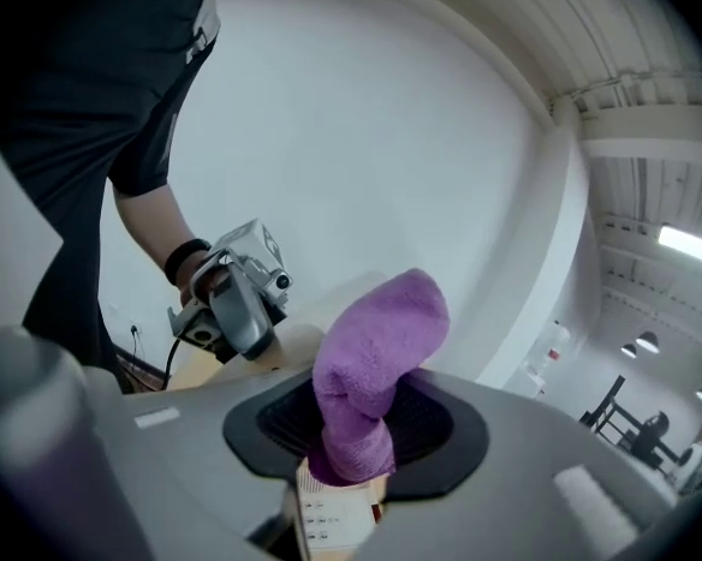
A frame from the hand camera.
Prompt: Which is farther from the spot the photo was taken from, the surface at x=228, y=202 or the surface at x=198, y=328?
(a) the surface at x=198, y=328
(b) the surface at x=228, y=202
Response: (b) the surface at x=228, y=202

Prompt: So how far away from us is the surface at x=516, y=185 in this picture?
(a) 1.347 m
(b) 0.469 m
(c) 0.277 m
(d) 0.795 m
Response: (d) 0.795 m

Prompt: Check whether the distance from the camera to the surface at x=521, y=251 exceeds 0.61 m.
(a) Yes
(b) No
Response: (a) Yes

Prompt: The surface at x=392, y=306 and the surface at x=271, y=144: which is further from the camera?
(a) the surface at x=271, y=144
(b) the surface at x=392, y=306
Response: (a) the surface at x=271, y=144

